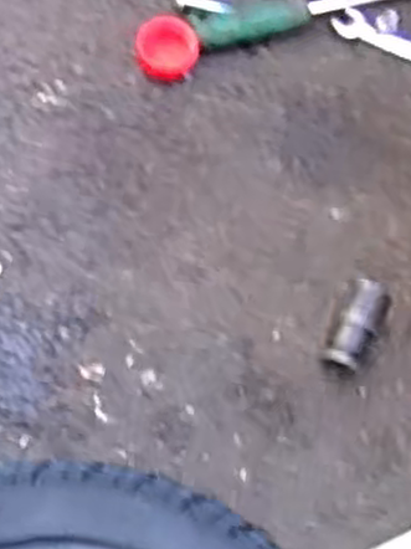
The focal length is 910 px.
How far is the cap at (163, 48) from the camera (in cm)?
70.2
